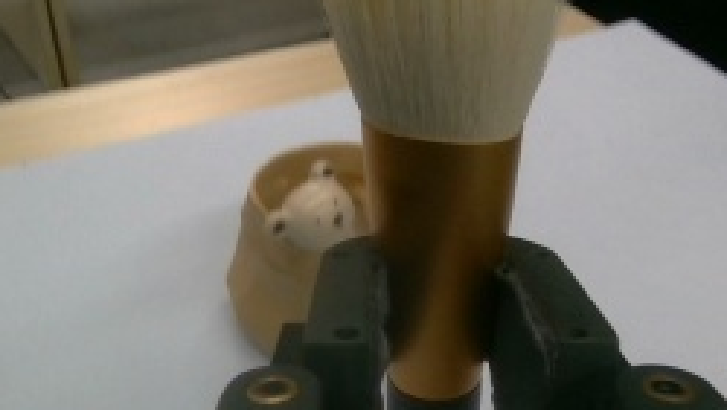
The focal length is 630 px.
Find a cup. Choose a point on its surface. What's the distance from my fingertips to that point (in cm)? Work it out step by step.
Where the fingertips would meet: pixel (429, 292), depth ≈ 11.4 cm
Cup: pixel (271, 274), depth ≈ 26.6 cm
Ahead = object depth − fingertip depth = 26.6 − 11.4 = 15.2 cm
Right of the fingertips ≈ -5.3 cm
Down from the fingertips ≈ 0.3 cm
Straight-line distance = √(ahead² + right² + down²) = √(15.2² + (-5.3)² + 0.3²) = 16.1 cm
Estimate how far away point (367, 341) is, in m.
0.073
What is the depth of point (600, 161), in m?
0.470
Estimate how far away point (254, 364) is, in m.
0.296
